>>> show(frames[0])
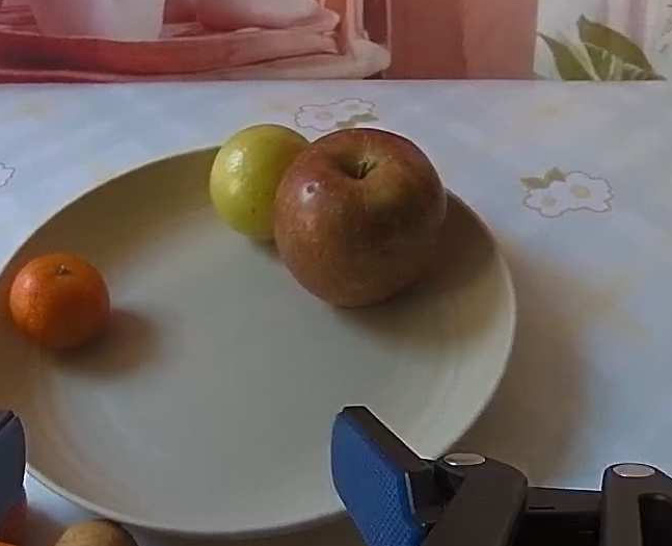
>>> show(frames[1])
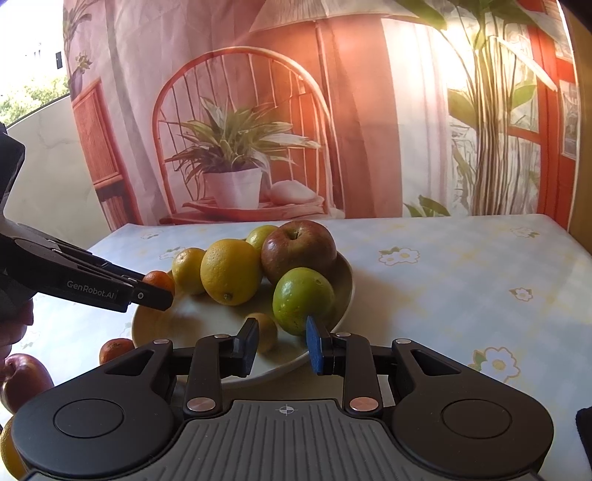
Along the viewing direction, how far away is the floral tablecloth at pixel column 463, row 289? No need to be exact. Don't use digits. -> Twenty-one centimetres
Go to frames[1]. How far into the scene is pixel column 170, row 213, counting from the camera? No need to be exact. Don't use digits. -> Sixty-six centimetres
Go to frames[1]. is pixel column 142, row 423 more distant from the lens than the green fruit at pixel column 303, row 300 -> No
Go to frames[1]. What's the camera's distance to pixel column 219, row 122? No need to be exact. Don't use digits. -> Forty-eight centimetres
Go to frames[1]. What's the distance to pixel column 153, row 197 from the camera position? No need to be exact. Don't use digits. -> Sixty-four centimetres
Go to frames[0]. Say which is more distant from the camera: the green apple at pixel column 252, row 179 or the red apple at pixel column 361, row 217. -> The green apple
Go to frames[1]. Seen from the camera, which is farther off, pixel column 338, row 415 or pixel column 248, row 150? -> Pixel column 248, row 150
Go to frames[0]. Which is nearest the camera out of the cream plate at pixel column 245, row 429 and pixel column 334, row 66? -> The cream plate at pixel column 245, row 429
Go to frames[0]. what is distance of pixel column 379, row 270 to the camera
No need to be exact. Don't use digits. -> Twenty-seven centimetres
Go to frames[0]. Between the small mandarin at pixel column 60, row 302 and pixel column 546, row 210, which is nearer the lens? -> The small mandarin at pixel column 60, row 302
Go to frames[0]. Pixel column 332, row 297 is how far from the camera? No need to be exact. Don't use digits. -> Twenty-nine centimetres
